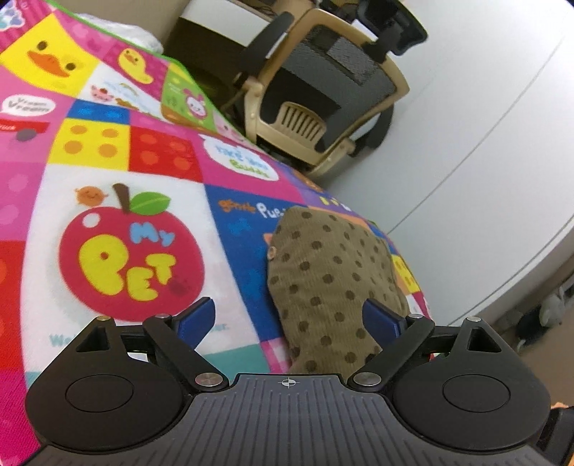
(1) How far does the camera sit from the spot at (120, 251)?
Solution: 18.7 cm.
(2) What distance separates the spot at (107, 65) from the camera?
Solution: 38.1 cm.
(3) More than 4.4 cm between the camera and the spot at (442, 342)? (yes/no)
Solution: Yes.
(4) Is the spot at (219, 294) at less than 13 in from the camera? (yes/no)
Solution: Yes.
